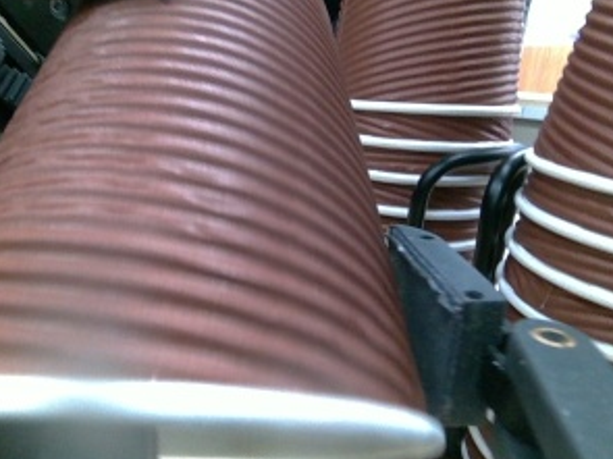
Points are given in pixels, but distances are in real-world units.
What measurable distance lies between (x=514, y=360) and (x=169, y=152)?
62 mm

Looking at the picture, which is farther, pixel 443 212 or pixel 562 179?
pixel 443 212

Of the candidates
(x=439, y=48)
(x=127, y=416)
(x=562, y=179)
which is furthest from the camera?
(x=439, y=48)

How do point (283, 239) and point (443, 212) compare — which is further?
point (443, 212)

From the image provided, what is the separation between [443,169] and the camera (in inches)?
6.94

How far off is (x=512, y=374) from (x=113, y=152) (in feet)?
0.226

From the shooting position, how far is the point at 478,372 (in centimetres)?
8.1

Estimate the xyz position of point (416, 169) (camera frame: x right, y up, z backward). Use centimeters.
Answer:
(4.4, 2.4, -18.7)

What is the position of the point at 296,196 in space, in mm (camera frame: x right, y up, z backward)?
(-2, 5, -67)

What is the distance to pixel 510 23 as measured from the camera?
184 mm

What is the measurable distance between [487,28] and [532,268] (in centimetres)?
9.4

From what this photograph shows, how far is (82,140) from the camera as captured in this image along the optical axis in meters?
0.061

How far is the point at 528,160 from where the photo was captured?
0.502 feet

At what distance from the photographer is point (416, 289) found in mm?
88

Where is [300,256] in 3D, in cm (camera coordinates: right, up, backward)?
(-0.1, -0.4, -6.3)

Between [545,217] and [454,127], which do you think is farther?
[454,127]

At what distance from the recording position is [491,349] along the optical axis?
0.080 meters

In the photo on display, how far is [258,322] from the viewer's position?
2.14 inches

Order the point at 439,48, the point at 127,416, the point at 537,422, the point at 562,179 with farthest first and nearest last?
the point at 439,48
the point at 562,179
the point at 537,422
the point at 127,416

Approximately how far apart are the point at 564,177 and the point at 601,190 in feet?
0.038

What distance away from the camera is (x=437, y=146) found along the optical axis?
0.596 ft

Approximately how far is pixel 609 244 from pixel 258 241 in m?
0.107

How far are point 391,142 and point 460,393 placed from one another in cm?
12.2
